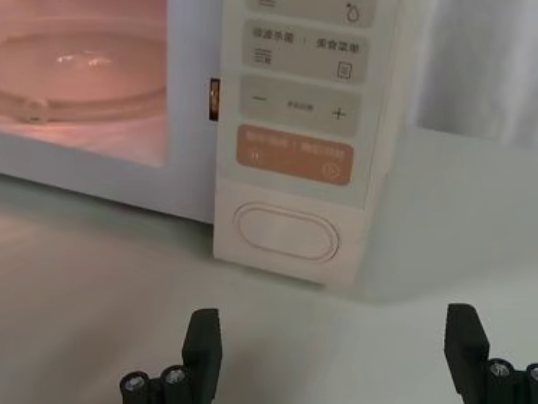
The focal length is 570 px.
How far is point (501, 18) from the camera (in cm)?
58.2
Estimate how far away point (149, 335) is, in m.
0.284
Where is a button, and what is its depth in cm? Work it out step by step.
Pixel: (287, 230)
Edge pixels: (233, 220), (338, 245)
Apparent size = √((338 − 233)² + (245 − 220)²) = 108 px
Real size ≈ 5.8 cm
Distance from the camera = focal length × real size / apparent size = 570 × 5.8 / 108 = 30.6 cm
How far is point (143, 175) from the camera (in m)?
0.349
